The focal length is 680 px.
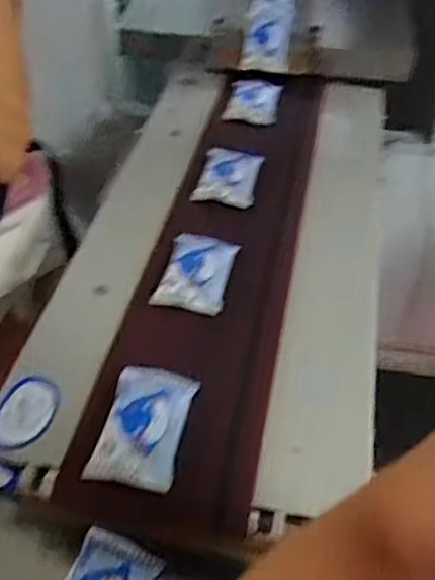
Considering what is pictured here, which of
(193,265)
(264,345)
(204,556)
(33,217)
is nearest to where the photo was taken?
(204,556)

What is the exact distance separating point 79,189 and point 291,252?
41.9cm

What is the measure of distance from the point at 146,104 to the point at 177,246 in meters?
0.76

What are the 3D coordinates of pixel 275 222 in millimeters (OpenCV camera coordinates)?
(107, -124, 1259)

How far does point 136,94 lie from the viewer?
5.162 ft

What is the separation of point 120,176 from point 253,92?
292 mm

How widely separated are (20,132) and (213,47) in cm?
57.3

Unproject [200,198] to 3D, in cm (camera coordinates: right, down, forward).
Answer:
(-2.6, -14.1, 105.7)

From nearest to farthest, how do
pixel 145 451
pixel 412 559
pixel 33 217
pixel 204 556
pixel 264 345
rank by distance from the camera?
1. pixel 412 559
2. pixel 145 451
3. pixel 204 556
4. pixel 33 217
5. pixel 264 345

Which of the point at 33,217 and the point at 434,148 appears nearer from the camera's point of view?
the point at 33,217

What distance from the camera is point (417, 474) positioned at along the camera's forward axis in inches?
14.30

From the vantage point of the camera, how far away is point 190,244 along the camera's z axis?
954 millimetres

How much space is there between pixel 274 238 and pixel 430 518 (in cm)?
94.1

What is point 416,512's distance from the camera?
0.36 m

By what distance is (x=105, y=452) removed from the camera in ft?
2.30

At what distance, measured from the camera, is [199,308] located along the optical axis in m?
0.88

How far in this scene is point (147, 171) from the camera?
4.165 feet

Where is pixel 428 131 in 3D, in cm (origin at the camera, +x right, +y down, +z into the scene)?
(46.6, -35.0, 152.8)

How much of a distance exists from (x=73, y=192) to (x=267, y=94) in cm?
40.5

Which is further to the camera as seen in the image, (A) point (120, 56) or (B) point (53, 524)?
(A) point (120, 56)

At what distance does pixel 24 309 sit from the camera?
1291mm

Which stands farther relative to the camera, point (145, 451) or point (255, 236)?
point (255, 236)

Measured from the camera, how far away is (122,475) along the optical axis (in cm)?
67.2
